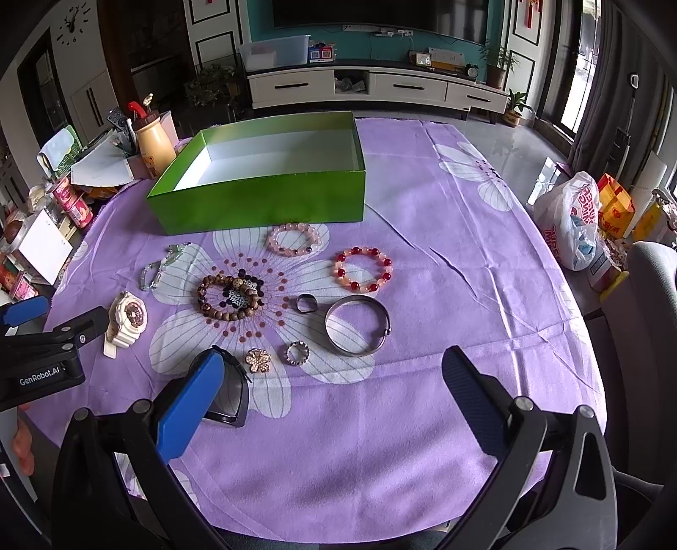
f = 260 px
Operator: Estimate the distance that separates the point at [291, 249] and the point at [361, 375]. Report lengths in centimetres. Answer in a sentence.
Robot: The point at [291, 249] and the point at [361, 375] sit about 15.5 cm from each other.
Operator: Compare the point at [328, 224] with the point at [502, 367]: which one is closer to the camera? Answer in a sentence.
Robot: Looking at the point at [328, 224] and the point at [502, 367], what sits nearer the lens is the point at [502, 367].
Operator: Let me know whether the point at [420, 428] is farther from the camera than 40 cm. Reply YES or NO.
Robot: NO
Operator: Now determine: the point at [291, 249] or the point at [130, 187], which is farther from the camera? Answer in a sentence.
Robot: Ranking the point at [291, 249] and the point at [130, 187] by depth, the farther comes out as the point at [130, 187].
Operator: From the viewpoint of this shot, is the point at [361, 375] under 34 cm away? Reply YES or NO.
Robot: YES
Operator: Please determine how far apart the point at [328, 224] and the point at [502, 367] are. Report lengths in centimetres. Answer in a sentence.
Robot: A string stretched from the point at [328, 224] to the point at [502, 367] would measure 25.1 cm.
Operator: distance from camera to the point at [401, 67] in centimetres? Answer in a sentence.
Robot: The estimated depth of the point at [401, 67] from the camera is 134.8 cm.
